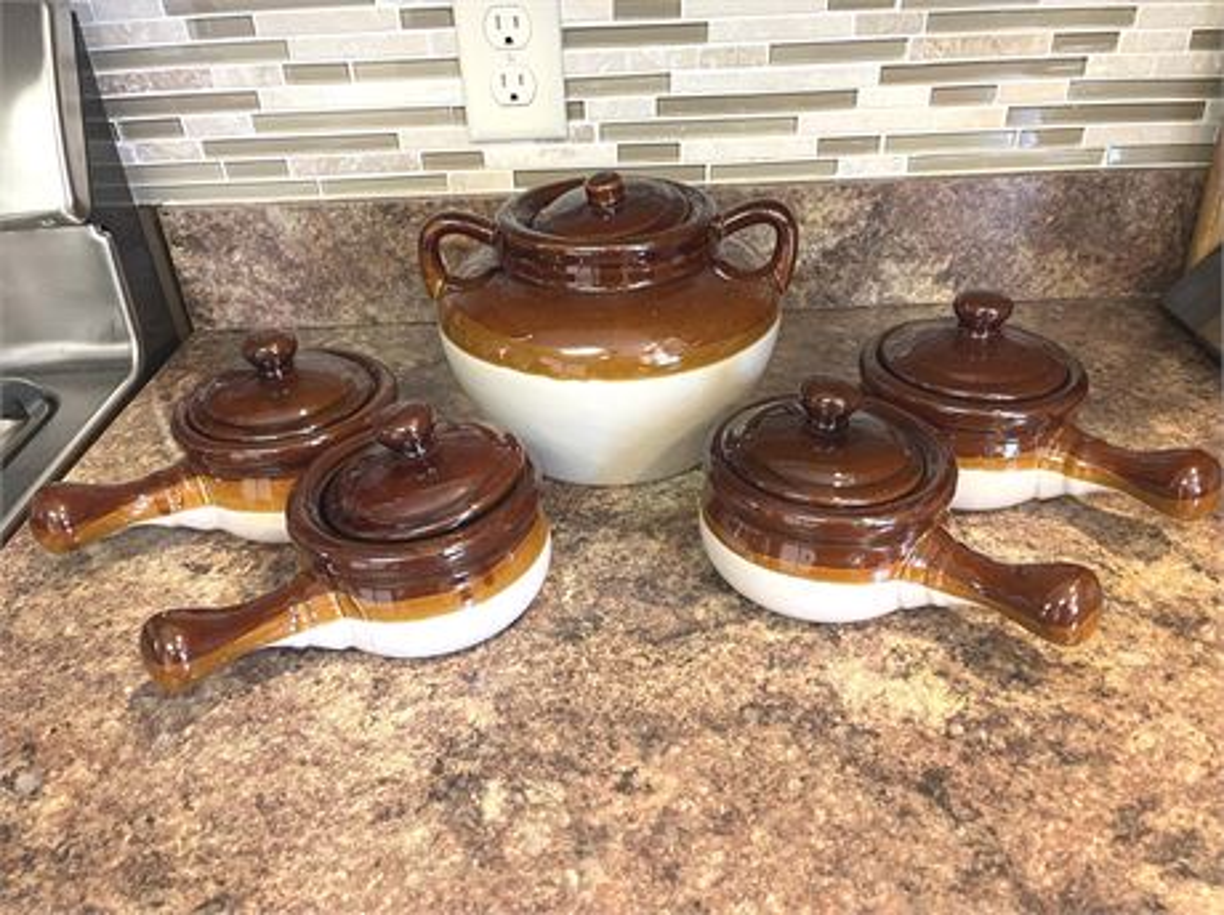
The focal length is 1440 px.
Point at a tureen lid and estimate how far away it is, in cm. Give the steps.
Location: (416, 504)
Edges: (288, 522), (536, 488)
Span in pixels = sqrt((536 - 288)**2 + (522 - 488)**2) = 250 px
True span ~ 11.6 cm
Depth = focal length * true span / span in pixels = 1440 * 11.6 / 250 = 66.8 cm
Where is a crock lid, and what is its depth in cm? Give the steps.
Location: (280, 408)
Edges: (179, 442), (389, 371)
Span in pixels = sqrt((389 - 179)**2 + (442 - 371)**2) = 222 px
True span ~ 11.5 cm
Depth = focal length * true span / span in pixels = 1440 * 11.5 / 222 = 74.6 cm
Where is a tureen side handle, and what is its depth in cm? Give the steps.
Location: (232, 629)
Edges: (145, 660), (339, 594)
Span in pixels = sqrt((339 - 145)**2 + (660 - 594)**2) = 205 px
True span ~ 9.3 cm
Depth = focal length * true span / span in pixels = 1440 * 9.3 / 205 = 65.3 cm
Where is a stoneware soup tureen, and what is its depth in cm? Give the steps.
Location: (387, 554)
Edges: (147, 666), (530, 480)
Span in pixels = sqrt((530 - 147)**2 + (666 - 480)**2) = 426 px
True span ~ 19.7 cm
Depth = focal length * true span / span in pixels = 1440 * 19.7 / 426 = 66.6 cm
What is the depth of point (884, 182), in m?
0.915
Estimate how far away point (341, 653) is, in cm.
70.0
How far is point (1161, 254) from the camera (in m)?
0.943
